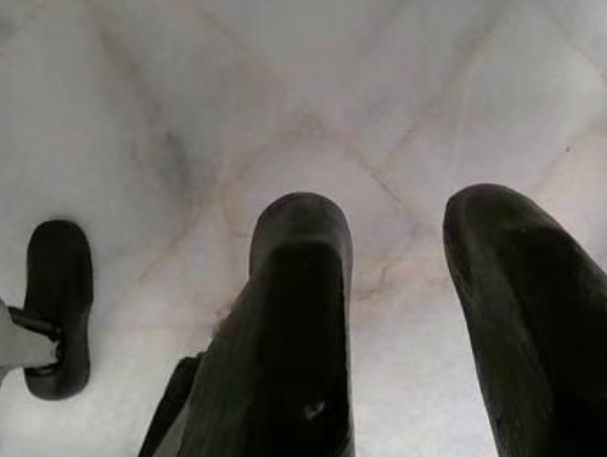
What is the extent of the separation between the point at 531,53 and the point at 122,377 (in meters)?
0.58

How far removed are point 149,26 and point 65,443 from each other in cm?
47.9

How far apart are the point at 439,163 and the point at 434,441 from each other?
308mm

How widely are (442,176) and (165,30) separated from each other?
1.151ft

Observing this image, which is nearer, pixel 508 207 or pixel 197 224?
pixel 508 207

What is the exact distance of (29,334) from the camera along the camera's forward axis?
534 millimetres

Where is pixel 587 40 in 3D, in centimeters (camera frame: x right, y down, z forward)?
(31.6, -20.8, 61.8)

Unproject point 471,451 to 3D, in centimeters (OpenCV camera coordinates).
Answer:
(18.6, 24.6, 64.6)

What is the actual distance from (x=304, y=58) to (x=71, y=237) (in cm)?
32.6

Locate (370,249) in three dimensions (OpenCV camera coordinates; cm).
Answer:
(7.5, 2.3, 64.4)

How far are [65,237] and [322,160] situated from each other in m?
0.30

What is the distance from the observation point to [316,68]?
63.6 cm

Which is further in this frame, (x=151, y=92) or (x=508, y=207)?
(x=151, y=92)

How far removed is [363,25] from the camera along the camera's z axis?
63.1 cm

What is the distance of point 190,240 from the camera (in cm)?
65.6

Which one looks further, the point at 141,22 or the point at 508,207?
the point at 141,22

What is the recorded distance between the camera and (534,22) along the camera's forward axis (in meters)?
0.62

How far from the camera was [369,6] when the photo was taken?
2.065 feet

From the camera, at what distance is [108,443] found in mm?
671

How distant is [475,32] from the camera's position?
0.62 m

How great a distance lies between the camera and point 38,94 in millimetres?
661
